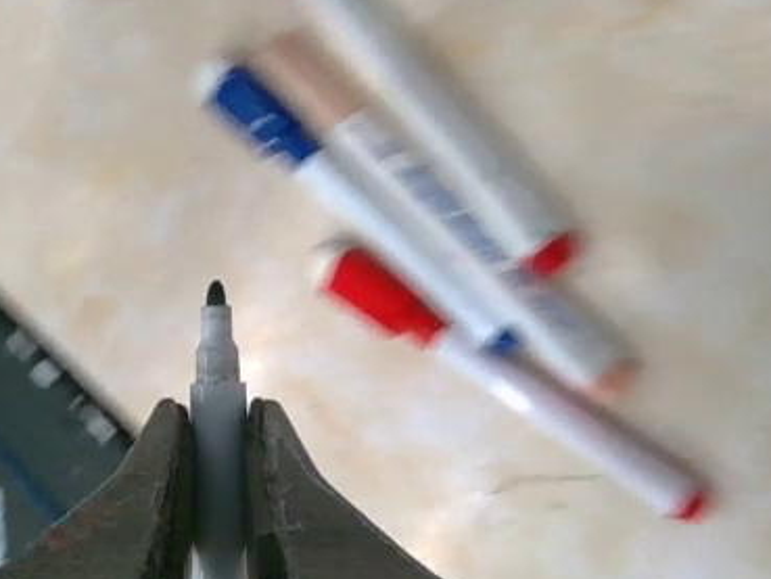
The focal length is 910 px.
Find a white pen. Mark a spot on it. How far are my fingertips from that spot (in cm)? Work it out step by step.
Where the fingertips would meet: at (226, 421), depth ≈ 14.9 cm
White pen: at (352, 279), depth ≈ 23.8 cm
Forward = object depth - fingertip depth = 23.8 - 14.9 = 8.9 cm
Right of the fingertips ≈ 3.0 cm
Down from the fingertips ≈ -2.5 cm
Total distance = √(forward² + right² + down²) = √(8.9² + 3.0² + (-2.5)²) = 9.7 cm
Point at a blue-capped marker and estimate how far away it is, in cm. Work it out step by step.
Position in the image: (228, 82)
Opposite edges: (203, 65), (515, 347)
Span in pixels = √((515 - 203)² + (347 - 65)²) = 421 px
True span ≈ 11.2 cm
Distance from the camera = focal length × true span / span in pixels = 910 × 11.2 / 421 = 24.2 cm
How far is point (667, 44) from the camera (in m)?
0.183
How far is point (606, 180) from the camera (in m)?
0.199
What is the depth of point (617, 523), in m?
0.221
